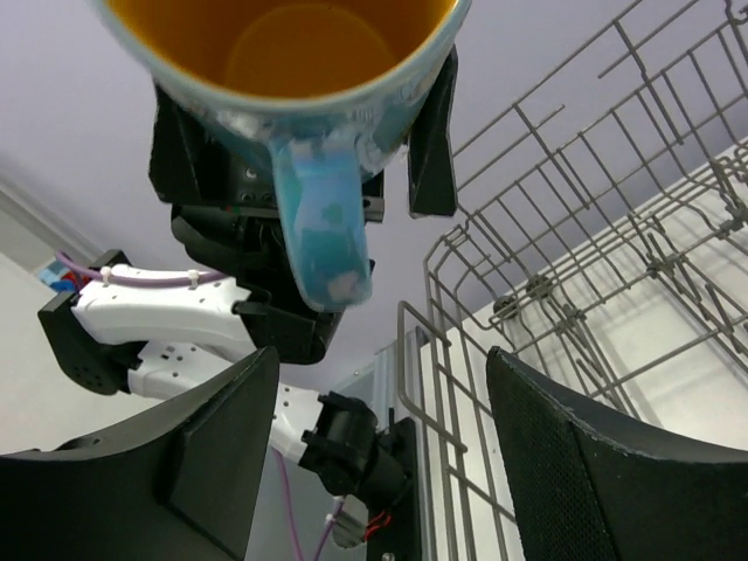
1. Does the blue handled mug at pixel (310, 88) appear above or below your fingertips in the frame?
above
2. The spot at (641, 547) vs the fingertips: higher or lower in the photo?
lower
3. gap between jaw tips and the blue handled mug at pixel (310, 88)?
4.1 in
